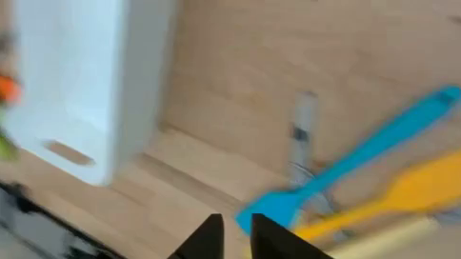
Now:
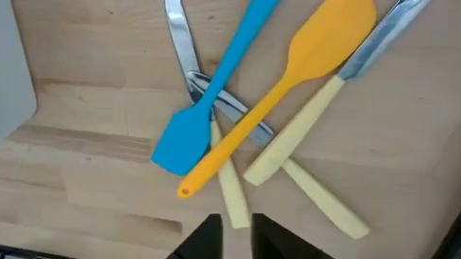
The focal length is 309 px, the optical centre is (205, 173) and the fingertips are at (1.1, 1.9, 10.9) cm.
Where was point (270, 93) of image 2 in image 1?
[362, 209]
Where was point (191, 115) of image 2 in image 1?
[284, 198]
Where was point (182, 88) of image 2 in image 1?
[284, 173]
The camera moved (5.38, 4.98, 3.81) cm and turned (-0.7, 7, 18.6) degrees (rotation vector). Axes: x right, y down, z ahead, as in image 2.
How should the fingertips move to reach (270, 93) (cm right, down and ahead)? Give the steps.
Same point in image 1: (362, 209)
Lens distortion: small
Corrected for the turn = (362, 209) rotated by (0.7, -7, -18.6) degrees = (320, 160)
Disparity in y = 160 − 93 = 67 px
Pixels from centre = 160 − 173 = -13 px
Depth = (focal length × move down − pixels from centre × move ahead) / disparity = (309 × 4.98 − (-13) × 3.81) / 67 = (1538.82 − (-49.53)) / 67 = 1588.35 / 67 = 23.7 cm
Right of the camera = (x − centre x) × depth / focal length = (270 − 205) × 23.7 / 309 = 5.0 cm
Down from the camera = (y − centre y) × depth / focal length = (93 − 173) × 23.7 / 309 = -6.1 cm
From the fingertips = (right, down, depth) − fingertips = (5.0, -6.1, 23.7) − (1.1, 1.9, 10.9) = (3.9, -8.0, 12.8) cm
Would closing now pinch that exact spot? no
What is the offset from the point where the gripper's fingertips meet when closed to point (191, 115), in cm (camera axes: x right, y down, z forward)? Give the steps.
Same point in image 1: (284, 198)
Lens distortion: small
Corrected for the turn = (284, 198) rotated by (0.7, -7, -18.6) degrees = (249, 174)
Disparity in y = 174 − 115 = 59 px
Pixels from centre = 174 − 173 = 1 px
Depth = (focal length × move down − pixels from centre × move ahead) / disparity = (309 × 4.98 − 1 × 3.81) / 59 = (1538.82 − 3.81) / 59 = 1535.01 / 59 = 26.0 cm
Right of the camera = (x − centre x) × depth / focal length = (191 − 205) × 26.0 / 309 = -1.2 cm
Down from the camera = (y − centre y) × depth / focal length = (115 − 173) × 26.0 / 309 = -4.9 cm
From the fingertips = (right, down, depth) − fingertips = (-1.2, -4.9, 26.0) − (1.1, 1.9, 10.9) = (-2.3, -6.8, 15.1) cm
Would closing now pinch that exact spot? no
